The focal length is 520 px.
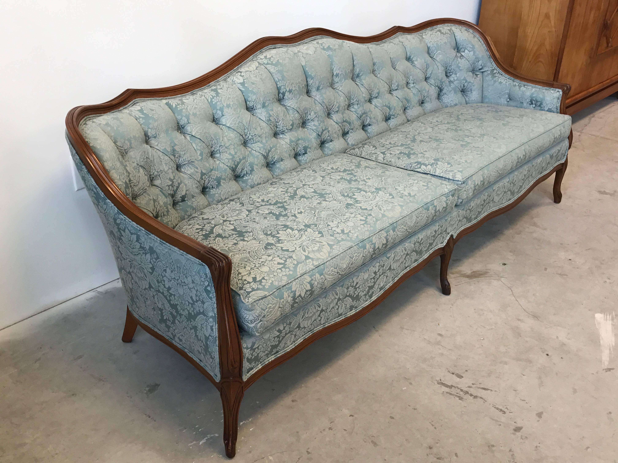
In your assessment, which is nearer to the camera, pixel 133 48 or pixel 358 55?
pixel 133 48

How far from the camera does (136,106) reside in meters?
1.66

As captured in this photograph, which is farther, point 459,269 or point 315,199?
point 459,269

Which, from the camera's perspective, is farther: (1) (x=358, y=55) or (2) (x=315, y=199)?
(1) (x=358, y=55)

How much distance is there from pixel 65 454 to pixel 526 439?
123 cm

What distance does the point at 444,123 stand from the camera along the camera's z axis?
2340mm

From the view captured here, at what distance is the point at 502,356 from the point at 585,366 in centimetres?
25

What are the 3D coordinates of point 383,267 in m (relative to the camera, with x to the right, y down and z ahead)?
(0.24, 0.12, 1.67)

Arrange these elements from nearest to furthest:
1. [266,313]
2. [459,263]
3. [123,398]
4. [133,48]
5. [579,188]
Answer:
[266,313] → [123,398] → [133,48] → [459,263] → [579,188]

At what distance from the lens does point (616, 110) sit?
393 cm

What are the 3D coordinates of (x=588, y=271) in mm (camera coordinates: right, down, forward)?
(1139, 165, 2109)

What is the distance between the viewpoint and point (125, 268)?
1540mm

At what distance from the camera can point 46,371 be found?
167 centimetres

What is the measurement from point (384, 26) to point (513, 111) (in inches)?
31.2

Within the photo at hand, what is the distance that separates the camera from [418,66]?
8.29 ft

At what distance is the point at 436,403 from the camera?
4.97 ft

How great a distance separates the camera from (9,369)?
1683 mm

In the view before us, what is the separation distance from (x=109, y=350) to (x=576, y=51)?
308 cm

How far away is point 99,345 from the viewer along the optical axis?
179cm

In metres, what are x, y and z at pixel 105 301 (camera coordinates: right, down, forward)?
(-0.80, 0.27, 2.02)

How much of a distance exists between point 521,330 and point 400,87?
49.1 inches

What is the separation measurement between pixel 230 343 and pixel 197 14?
1313mm

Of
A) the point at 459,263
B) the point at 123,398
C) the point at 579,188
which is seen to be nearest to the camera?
the point at 123,398
